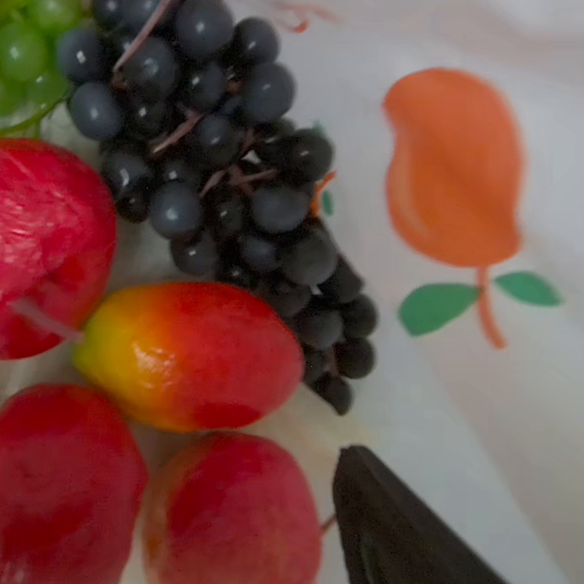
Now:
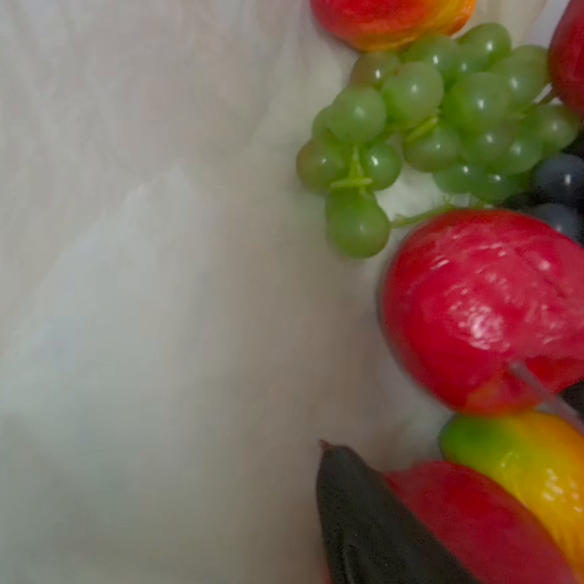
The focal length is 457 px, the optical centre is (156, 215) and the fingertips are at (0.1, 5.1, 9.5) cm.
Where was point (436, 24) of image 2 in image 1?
out of view
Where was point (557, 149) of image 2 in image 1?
[73, 26]
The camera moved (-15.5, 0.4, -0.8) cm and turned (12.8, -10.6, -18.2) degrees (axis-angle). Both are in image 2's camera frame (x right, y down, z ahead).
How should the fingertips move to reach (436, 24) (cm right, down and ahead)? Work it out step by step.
Same point in image 1: out of view, so can't triangulate
Depth ≈ 16.9 cm
Right of the camera ≈ 10.4 cm
Down from the camera ≈ -6.6 cm
From the fingertips = (right, down, depth) - fingertips = (10.4, -6.6, 16.9) - (0.1, 5.1, 9.5) = (10.3, -11.7, 7.4) cm
Between the fingers? no
